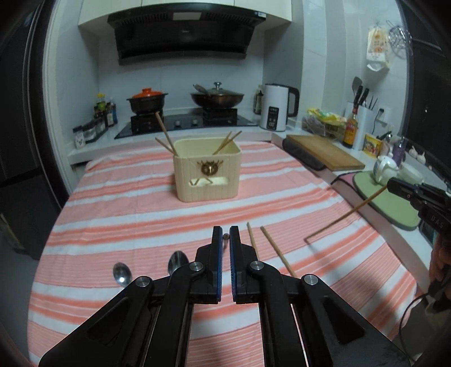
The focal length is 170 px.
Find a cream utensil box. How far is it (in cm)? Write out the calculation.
Pixel: (204, 176)
Endpoints: (174, 171), (240, 168)
Size in the image = √((240 − 174)² + (171 − 168)²) = 66 px
True size ≈ 15.4 cm
Depth = focal length × true size / size in the image = 170 × 15.4 / 66 = 39.7 cm
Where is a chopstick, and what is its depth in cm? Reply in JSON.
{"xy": [263, 229], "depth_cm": 36.4}
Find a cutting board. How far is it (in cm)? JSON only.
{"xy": [334, 158], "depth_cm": 53.2}
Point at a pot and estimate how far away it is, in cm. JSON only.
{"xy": [215, 98], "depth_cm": 84.0}
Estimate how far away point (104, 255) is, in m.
0.276
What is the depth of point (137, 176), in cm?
52.7
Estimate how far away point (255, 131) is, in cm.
80.7
